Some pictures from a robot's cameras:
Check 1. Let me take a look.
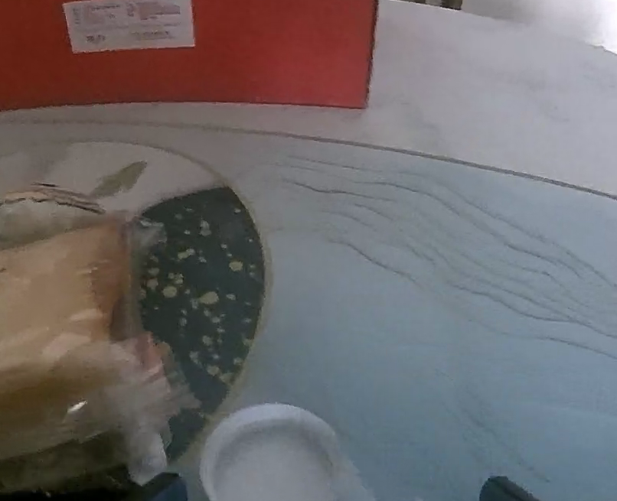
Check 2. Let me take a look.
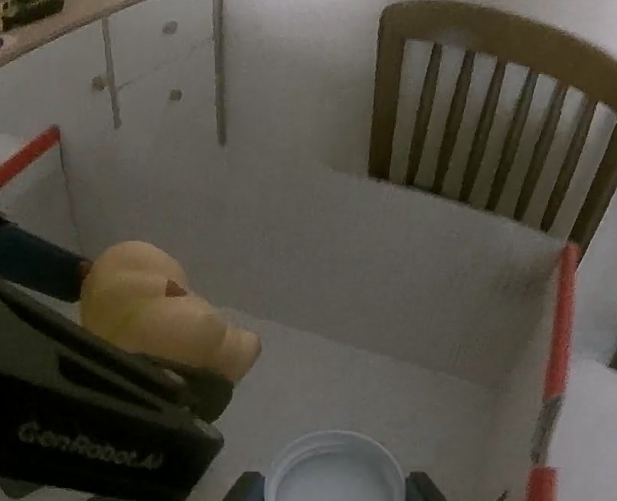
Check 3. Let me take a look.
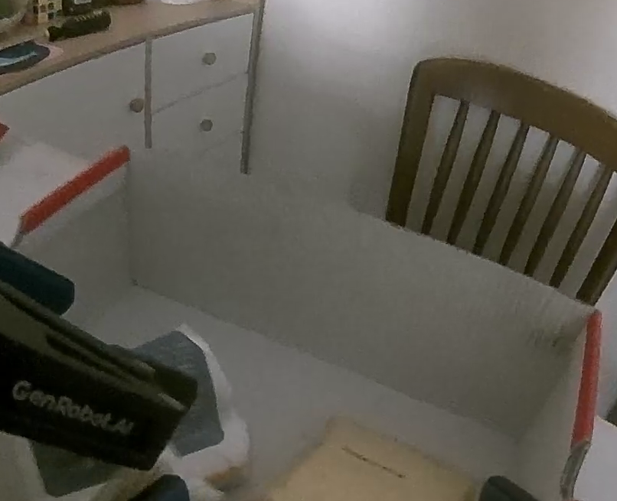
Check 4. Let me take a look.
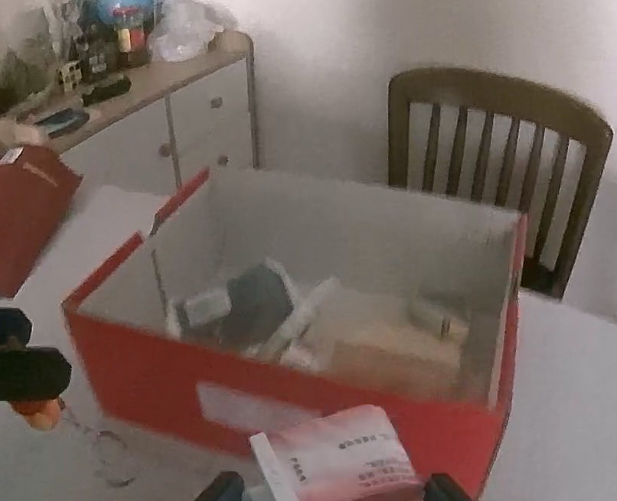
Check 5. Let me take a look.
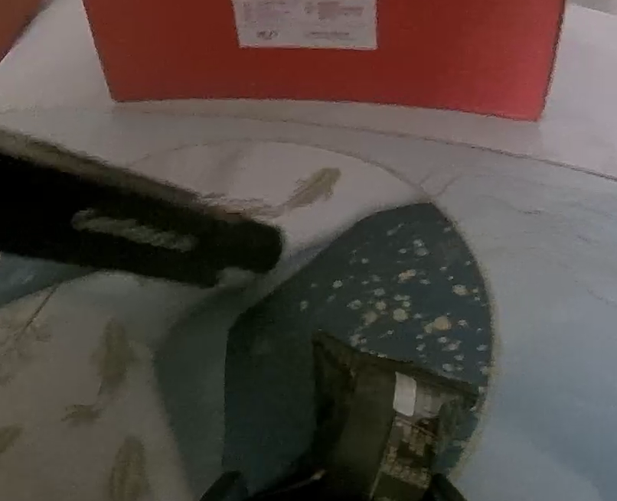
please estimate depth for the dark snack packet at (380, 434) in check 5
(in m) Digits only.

0.126

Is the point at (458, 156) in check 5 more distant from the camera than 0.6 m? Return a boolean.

False

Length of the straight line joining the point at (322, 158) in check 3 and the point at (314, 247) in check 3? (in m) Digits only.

0.886

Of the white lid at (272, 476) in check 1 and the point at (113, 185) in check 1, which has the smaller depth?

white lid at (272, 476) in check 1

